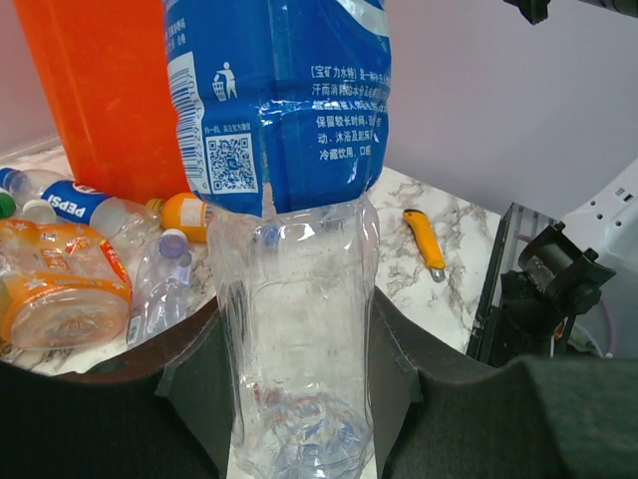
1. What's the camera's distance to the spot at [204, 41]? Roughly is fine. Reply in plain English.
In camera coordinates, the spot at [204, 41] has a depth of 9 centimeters.
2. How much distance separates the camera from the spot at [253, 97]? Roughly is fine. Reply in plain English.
The image puts the spot at [253, 97] at a depth of 8 centimeters.
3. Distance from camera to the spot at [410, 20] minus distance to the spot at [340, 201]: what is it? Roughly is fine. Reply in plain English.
In this image, the spot at [410, 20] is behind the spot at [340, 201] by roughly 57 centimeters.
